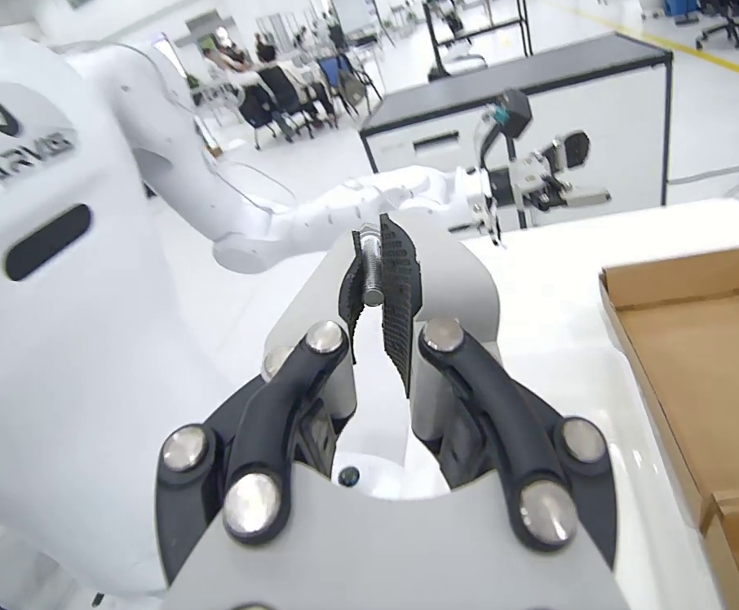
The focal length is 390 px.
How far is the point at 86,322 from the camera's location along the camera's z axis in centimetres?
29.8

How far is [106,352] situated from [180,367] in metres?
0.081

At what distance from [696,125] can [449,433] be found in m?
3.046

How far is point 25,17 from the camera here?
4.806m

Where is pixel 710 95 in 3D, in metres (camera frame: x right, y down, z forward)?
(2.359, -1.420, 2.254)

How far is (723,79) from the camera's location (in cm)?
234.2

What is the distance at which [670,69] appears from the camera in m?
0.714

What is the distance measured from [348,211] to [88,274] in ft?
1.055

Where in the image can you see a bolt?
(371,282)

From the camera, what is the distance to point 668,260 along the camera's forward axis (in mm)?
503

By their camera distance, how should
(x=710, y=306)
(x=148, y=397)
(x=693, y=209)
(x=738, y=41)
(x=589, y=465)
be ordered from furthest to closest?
1. (x=738, y=41)
2. (x=693, y=209)
3. (x=710, y=306)
4. (x=148, y=397)
5. (x=589, y=465)

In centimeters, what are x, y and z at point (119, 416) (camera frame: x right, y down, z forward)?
(-19.7, 8.6, 33.8)

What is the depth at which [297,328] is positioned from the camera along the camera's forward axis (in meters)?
0.096

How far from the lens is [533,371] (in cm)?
53.9

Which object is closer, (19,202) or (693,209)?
(19,202)

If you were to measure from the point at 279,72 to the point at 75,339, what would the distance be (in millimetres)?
4197

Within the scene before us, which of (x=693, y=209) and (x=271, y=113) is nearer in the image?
(x=693, y=209)

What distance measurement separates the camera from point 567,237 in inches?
28.47
